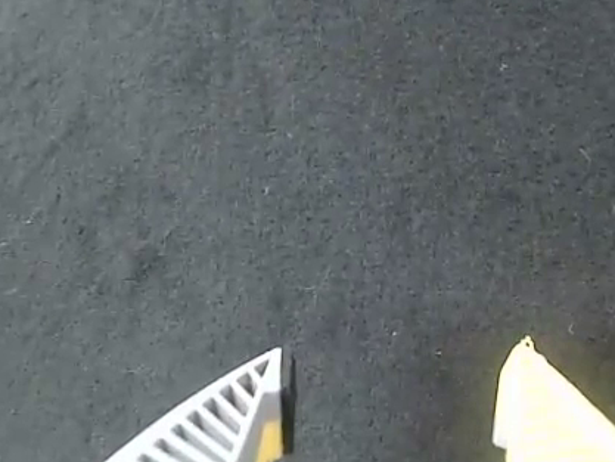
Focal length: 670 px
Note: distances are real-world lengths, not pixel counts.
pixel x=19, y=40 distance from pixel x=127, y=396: 14.2 cm
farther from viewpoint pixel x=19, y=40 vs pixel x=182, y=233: pixel x=19, y=40
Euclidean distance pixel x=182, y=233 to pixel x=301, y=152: 4.3 cm
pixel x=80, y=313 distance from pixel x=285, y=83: 9.3 cm
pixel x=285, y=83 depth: 20.9 cm
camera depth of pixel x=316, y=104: 20.3 cm
